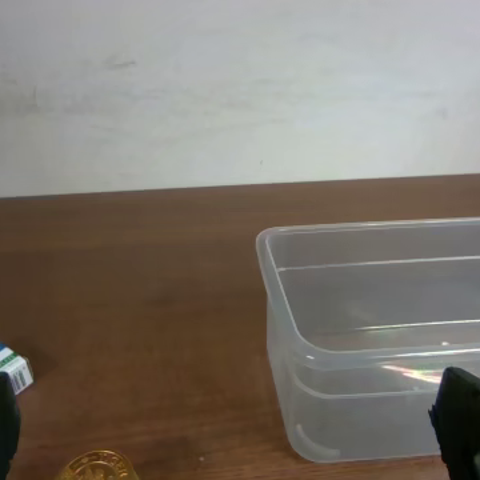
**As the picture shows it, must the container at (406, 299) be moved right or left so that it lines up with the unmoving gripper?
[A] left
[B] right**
A

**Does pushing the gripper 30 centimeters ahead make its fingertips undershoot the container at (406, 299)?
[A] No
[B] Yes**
A

